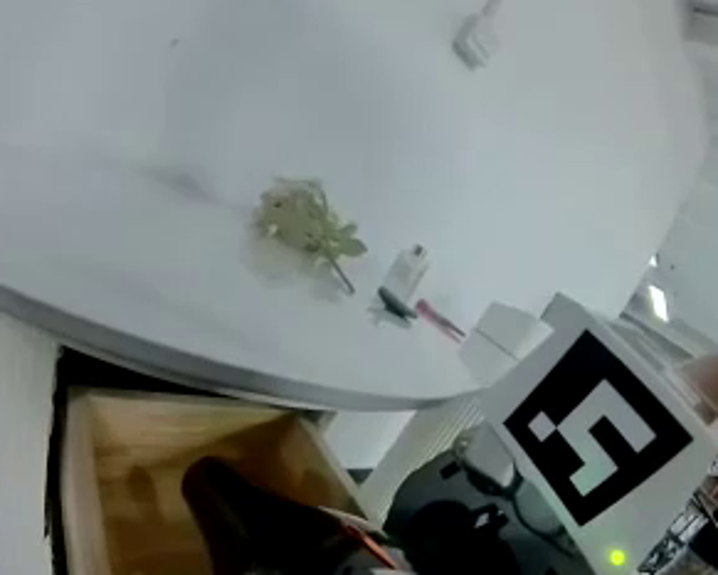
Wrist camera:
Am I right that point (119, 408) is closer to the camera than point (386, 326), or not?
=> Yes
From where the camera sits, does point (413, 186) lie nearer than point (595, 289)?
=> Yes
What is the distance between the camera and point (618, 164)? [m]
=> 1.334 m
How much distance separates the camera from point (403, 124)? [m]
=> 0.793 m
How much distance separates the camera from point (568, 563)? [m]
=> 0.114 m
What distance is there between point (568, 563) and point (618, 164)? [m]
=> 1.627 m
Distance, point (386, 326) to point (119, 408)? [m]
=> 0.233 m
